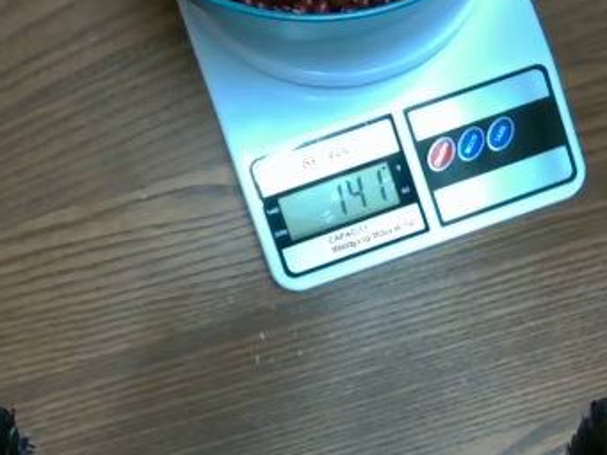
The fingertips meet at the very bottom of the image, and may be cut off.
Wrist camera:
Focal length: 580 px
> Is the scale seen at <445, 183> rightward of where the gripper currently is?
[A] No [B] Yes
[B] Yes
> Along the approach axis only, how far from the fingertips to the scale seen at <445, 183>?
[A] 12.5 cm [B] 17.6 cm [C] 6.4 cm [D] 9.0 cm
[B] 17.6 cm
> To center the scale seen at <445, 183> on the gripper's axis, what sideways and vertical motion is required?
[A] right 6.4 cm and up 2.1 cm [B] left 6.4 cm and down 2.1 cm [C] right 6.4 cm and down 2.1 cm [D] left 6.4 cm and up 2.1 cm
[C] right 6.4 cm and down 2.1 cm
